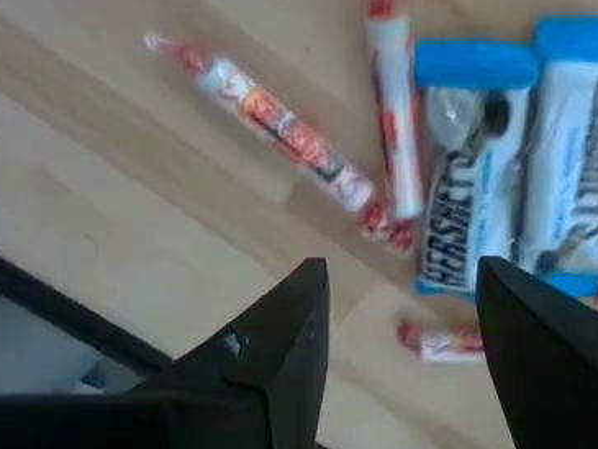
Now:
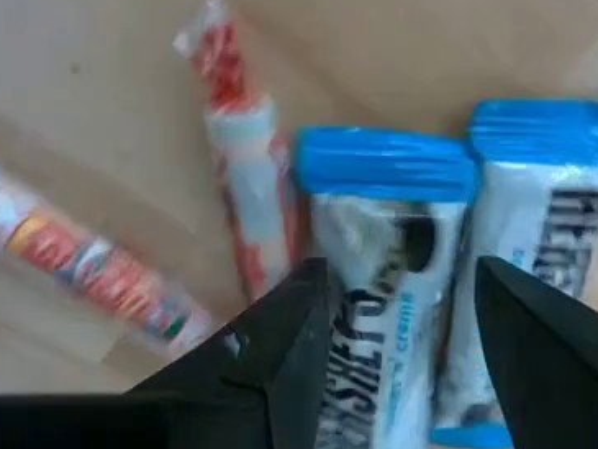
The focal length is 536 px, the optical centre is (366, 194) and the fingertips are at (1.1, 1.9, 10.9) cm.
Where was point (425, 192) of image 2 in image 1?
[502, 83]
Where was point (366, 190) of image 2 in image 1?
[460, 83]
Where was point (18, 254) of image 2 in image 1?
[248, 113]
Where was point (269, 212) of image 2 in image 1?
[402, 89]
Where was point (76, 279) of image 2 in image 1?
[279, 131]
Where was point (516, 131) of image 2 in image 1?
[570, 40]
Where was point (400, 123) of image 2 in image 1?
[491, 29]
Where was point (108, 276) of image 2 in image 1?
[297, 132]
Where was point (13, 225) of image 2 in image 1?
[245, 95]
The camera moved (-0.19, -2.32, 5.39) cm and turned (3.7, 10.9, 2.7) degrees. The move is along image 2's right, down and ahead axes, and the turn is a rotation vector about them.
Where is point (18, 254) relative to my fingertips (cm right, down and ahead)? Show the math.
Match in image 1: (248, 113)
Lens distortion: small
Without the rotation = (248, 113) rotated by (-3.7, -10.9, -2.7) degrees = (133, 153)
Shift in x = 133 - 18 = 115 px
Pixels from centre = 133 - 366 = -233 px
Depth = (focal length × move right - pixels from centre × move ahead) / shift = (536 × (-0.19) - (-233) × 5.39) / 115 = (-101.84 - (-1255.87)) / 115 = 1154.03 / 115 = 10.0 cm
Right of the camera = (x - centre x) × depth / focal length = (18 - 366) × 10.0 / 536 = -6.5 cm
Down from the camera = (y - centre y) × depth / focal length = (254 - 194) × 10.0 / 536 = 1.1 cm
Offset = (right, down, depth) - fingertips = (-6.5, 1.1, 10.0) - (1.1, 1.9, 10.9) = (-7.6, -0.8, -0.9) cm
If I closed now, would that point be between the fingertips? no
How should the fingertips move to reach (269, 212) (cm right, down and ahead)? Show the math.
Match in image 1: (402, 89)
Lens distortion: small
Without the rotation = (402, 89) rotated by (-3.7, -10.9, -2.7) degrees = (296, 125)
Shift in y = 125 - 212 = -87 px
Pixels from centre = 125 - 194 = -69 px
Depth = (focal length × move down - pixels from centre × move ahead) / shift = (536 × (-2.32) - (-69) × 5.39) / (-87) = (-1243.52 - (-371.91)) / (-87) = -871.61 / (-87) = 10.0 cm
Right of the camera = (x - centre x) × depth / focal length = (269 - 366) × 10.0 / 536 = -1.8 cm
Down from the camera = (y - centre y) × depth / focal length = (212 - 194) × 10.0 / 536 = 0.3 cm
Offset = (right, down, depth) - fingertips = (-1.8, 0.3, 10.0) - (1.1, 1.9, 10.9) = (-2.9, -1.6, -0.9) cm
If I closed now, would that point be between the fingertips? maybe
